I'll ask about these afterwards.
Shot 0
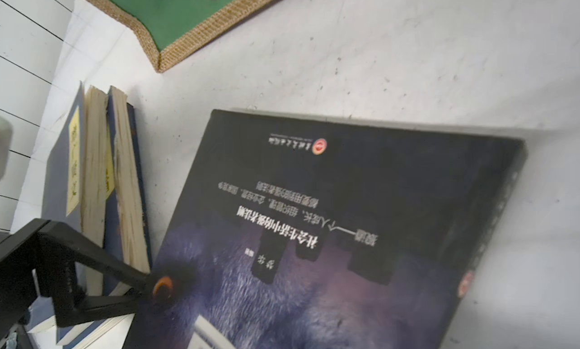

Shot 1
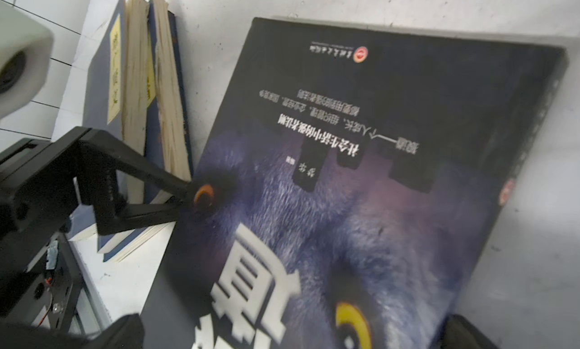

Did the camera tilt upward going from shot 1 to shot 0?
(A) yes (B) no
A
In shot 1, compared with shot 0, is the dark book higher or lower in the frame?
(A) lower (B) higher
B
